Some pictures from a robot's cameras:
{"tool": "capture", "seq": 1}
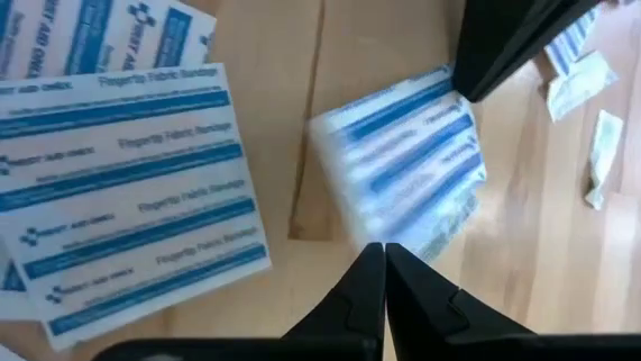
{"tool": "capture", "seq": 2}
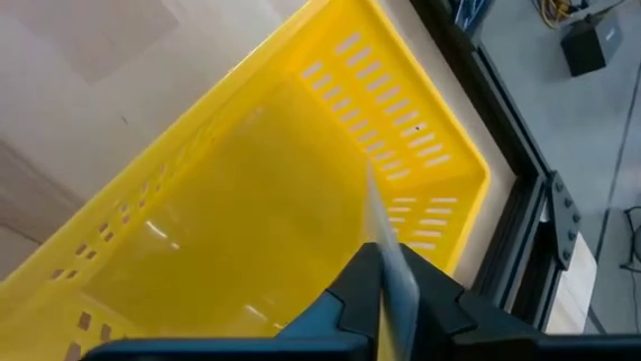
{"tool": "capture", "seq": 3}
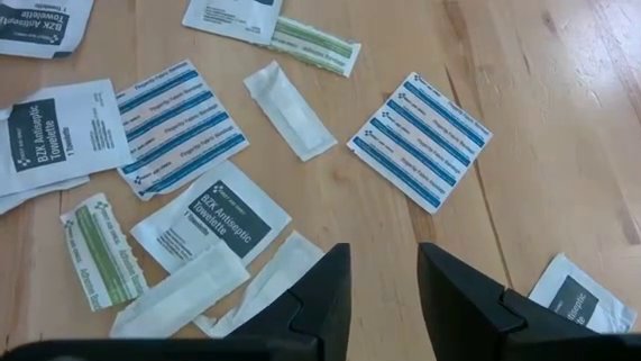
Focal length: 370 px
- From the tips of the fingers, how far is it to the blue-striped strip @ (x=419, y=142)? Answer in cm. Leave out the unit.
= 11.1
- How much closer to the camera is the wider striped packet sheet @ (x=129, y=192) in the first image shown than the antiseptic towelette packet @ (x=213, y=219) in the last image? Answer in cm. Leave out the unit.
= 7.8
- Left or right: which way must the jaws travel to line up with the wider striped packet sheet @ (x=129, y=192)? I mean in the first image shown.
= left
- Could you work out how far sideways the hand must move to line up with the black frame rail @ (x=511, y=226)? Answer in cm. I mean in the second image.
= 10.5 right
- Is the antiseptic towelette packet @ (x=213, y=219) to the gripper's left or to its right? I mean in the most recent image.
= left
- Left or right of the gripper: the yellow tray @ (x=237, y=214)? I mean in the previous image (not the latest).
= left
